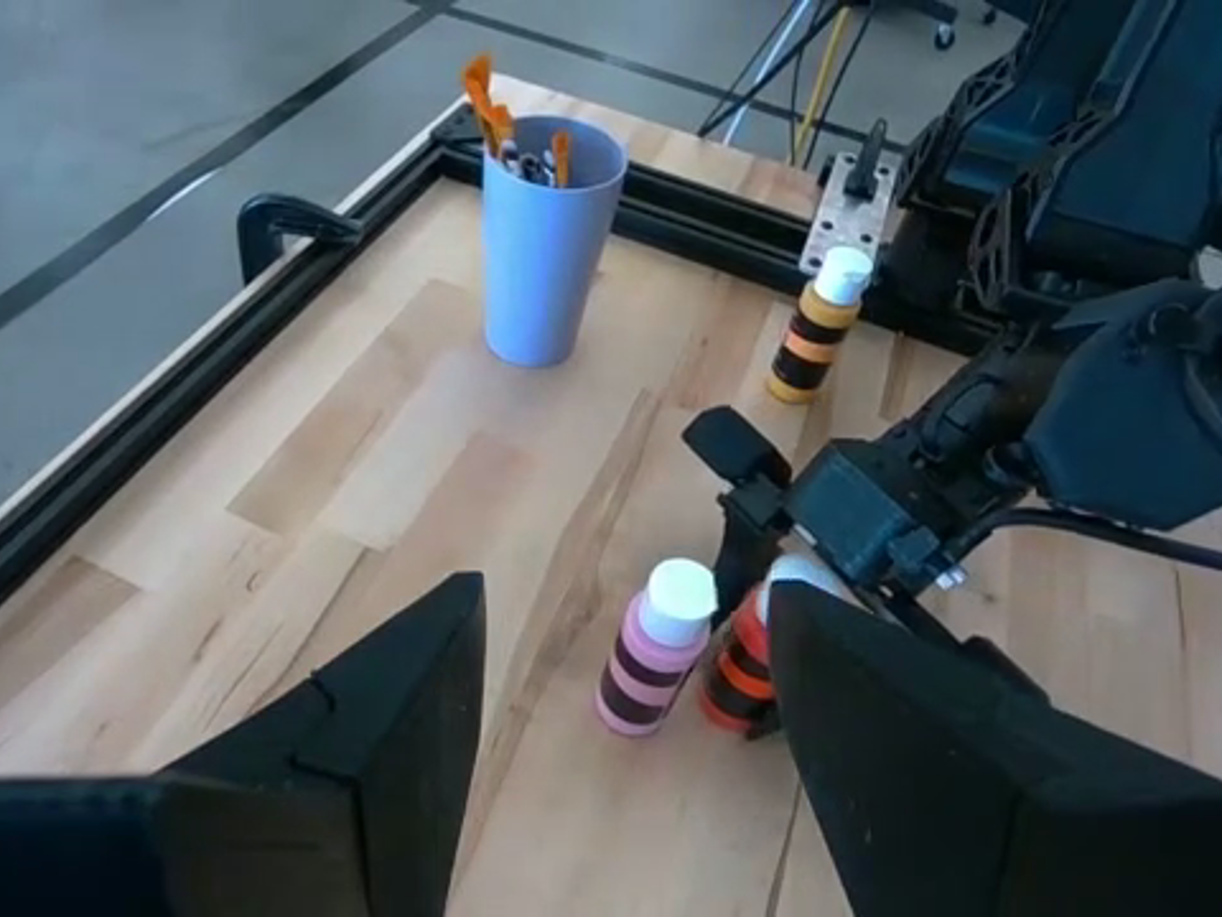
will need to grip the pink bottle @ x=663, y=638, how wide is it
(in meters) 0.029
please estimate depth for the pink bottle @ x=663, y=638
(in meters) 0.308
